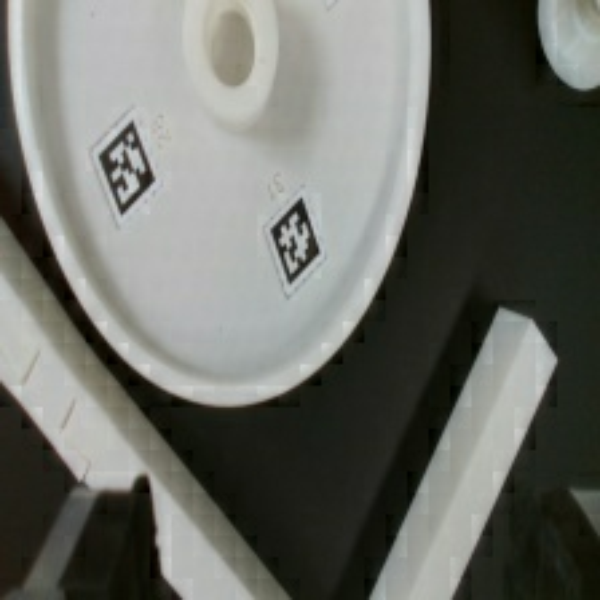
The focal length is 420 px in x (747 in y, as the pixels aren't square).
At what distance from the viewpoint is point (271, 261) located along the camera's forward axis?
226mm

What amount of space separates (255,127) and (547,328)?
7.23 inches

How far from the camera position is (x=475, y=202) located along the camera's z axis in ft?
0.795

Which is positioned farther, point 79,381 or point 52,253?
point 52,253

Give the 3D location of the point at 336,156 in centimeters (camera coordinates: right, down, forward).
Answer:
(1.7, -4.2, 22.7)

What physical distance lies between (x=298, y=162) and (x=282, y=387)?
6.7 centimetres

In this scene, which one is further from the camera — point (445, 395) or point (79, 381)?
point (445, 395)

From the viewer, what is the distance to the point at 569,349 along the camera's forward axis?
0.256 m

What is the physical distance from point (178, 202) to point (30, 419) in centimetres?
9.7

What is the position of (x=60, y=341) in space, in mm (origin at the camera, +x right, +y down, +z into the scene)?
(-113, 12, 198)

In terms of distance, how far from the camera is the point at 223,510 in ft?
0.760

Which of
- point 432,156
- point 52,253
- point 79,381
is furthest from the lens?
point 432,156

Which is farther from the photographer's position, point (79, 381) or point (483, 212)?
point (483, 212)

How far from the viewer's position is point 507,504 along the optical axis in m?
0.257

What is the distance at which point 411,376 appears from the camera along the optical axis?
9.55 inches

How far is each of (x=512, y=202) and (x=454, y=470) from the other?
0.309 feet

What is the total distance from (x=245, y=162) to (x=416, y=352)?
0.113 metres

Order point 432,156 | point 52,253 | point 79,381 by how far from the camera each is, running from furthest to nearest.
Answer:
1. point 432,156
2. point 52,253
3. point 79,381

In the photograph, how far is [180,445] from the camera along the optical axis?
22.7cm

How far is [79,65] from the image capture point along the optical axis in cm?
20.7

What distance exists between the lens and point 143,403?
224mm

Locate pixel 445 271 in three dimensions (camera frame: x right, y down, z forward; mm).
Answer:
(81, -7, 242)

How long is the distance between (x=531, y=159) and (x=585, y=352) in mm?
75
